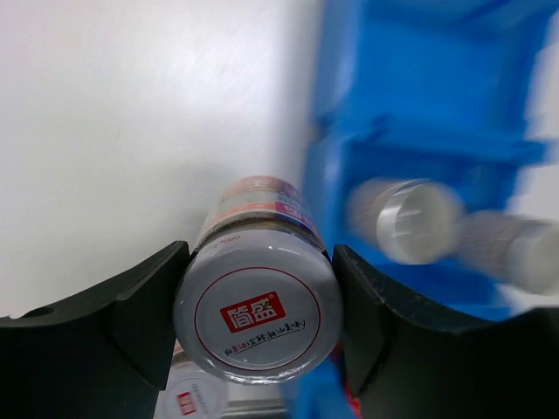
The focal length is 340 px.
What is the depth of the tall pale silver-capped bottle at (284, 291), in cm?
11.7
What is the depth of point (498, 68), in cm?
37.8
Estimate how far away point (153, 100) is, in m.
0.333
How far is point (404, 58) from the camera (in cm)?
37.1
